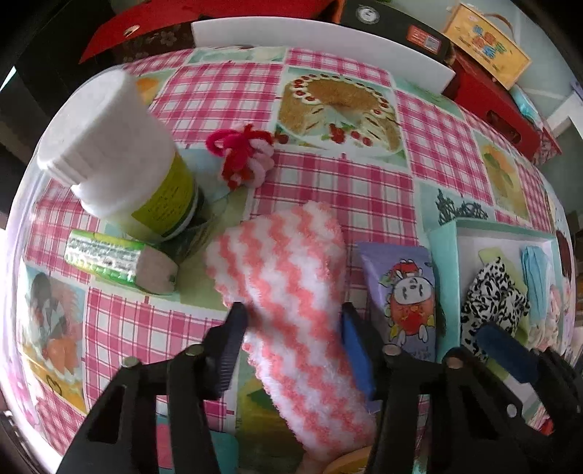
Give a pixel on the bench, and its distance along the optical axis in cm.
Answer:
(364, 190), 15.2 cm

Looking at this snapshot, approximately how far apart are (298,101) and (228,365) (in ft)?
0.658

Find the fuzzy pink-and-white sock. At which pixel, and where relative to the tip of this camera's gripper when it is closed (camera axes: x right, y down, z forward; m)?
(288, 314), offset (-0.001, -0.003, -0.021)

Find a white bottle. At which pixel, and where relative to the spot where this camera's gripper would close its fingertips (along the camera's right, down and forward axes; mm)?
(120, 160), offset (-62, -67, -71)

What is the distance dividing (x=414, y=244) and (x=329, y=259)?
7.9 centimetres

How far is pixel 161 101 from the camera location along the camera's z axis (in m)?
0.156

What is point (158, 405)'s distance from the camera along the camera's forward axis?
0.348 ft

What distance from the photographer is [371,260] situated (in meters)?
0.122

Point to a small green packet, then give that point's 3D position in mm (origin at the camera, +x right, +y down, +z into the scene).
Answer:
[117,263], at (-81, 6, 82)

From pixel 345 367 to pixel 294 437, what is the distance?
6.8 centimetres

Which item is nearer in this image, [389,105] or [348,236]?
[348,236]

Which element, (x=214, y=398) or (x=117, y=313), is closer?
(x=214, y=398)

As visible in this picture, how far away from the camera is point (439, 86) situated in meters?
0.220

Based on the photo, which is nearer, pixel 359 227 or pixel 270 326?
pixel 270 326

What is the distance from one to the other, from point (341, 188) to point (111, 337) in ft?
0.647

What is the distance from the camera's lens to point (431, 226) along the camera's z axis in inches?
5.90

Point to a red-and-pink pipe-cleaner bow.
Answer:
(244,157)

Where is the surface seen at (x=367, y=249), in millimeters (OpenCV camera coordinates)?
(45, -1, 126)

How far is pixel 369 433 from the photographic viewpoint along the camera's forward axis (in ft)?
0.307

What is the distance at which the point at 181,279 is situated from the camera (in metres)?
0.127

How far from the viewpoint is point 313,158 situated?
6.05 inches

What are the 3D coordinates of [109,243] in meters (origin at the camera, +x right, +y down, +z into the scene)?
(-0.089, -0.003, 0.083)
